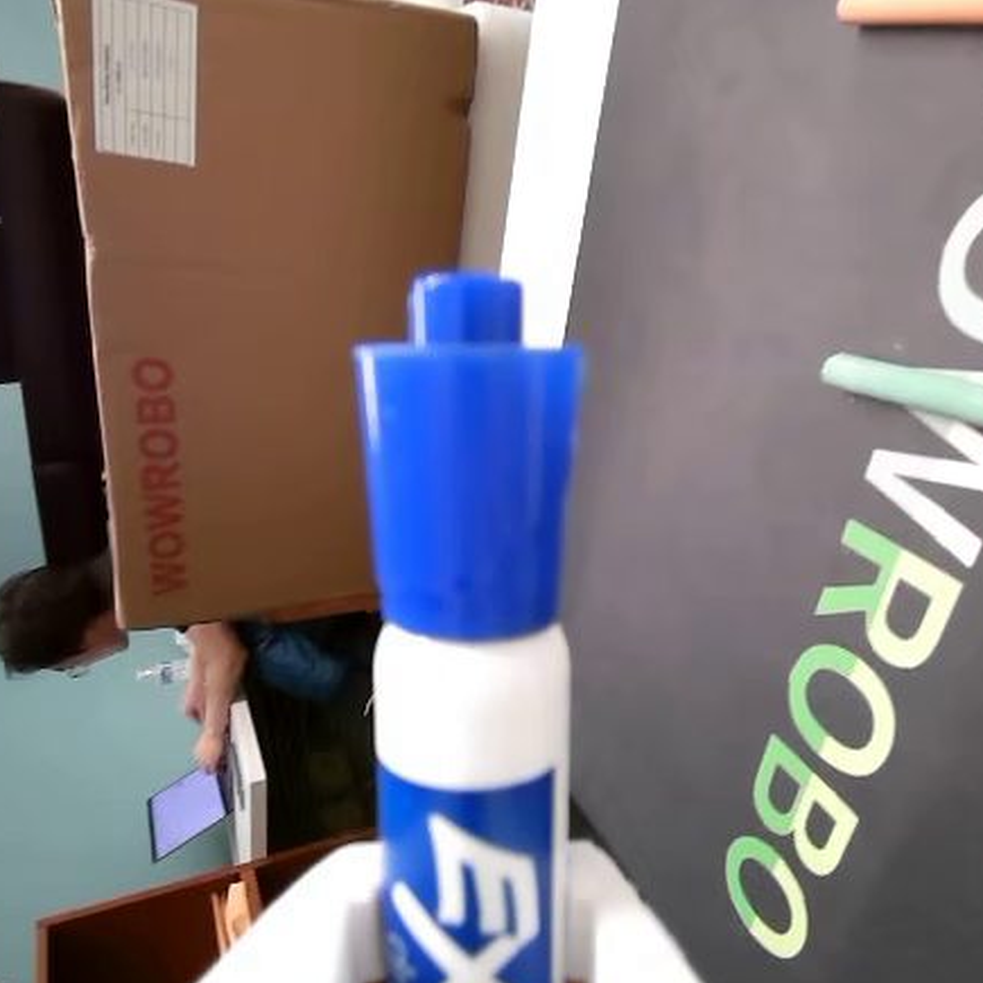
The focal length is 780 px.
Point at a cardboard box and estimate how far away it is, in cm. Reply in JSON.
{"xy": [272, 134], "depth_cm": 43.9}
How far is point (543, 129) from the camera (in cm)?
36.7
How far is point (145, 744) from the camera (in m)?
2.32
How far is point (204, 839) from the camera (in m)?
2.02
